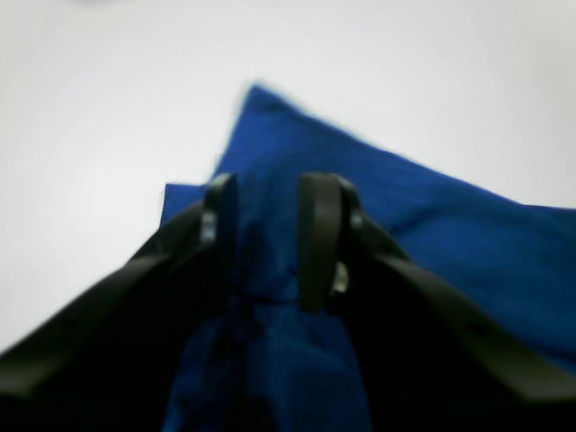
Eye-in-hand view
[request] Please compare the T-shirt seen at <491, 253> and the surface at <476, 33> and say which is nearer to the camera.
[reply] The T-shirt seen at <491, 253>
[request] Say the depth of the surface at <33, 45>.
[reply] Around 0.160 metres
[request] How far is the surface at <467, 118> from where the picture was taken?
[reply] Around 0.198 metres
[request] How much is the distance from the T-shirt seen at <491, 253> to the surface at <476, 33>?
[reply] Around 0.147 metres
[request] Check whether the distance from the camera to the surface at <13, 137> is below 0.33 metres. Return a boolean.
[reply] True
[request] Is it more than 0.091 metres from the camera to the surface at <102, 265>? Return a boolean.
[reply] True
